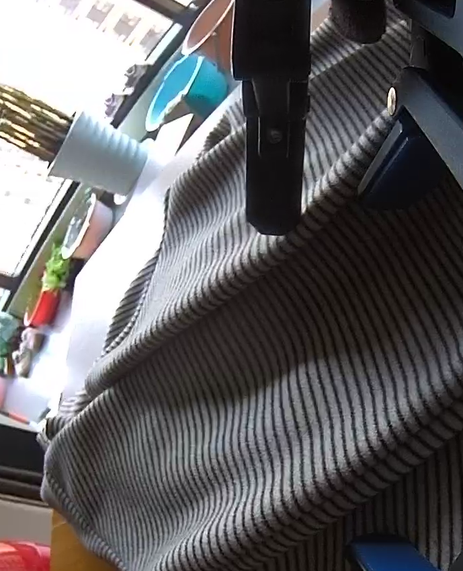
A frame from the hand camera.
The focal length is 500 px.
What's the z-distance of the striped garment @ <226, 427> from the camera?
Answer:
16.6 cm
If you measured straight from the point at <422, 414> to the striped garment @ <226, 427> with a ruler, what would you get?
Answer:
7.1 cm
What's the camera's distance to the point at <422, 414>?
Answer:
12.0 cm
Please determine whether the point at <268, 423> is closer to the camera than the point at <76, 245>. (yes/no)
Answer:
yes
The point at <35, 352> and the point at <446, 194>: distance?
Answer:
301.4 cm
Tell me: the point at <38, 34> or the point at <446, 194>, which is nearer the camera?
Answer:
the point at <446, 194>
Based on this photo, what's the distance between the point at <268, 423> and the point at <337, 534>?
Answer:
4.1 cm
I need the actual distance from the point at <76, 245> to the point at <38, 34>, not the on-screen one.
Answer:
101.6 cm
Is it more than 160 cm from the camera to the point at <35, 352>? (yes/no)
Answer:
yes
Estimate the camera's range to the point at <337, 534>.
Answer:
13.5 cm
